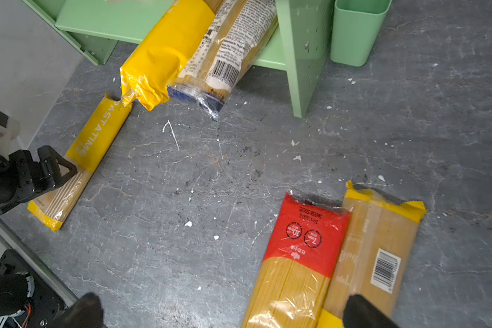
Measure the gap from the fingertips to the yellow-ended pack at [383, 226]. Roughly is fine.
270 millimeters
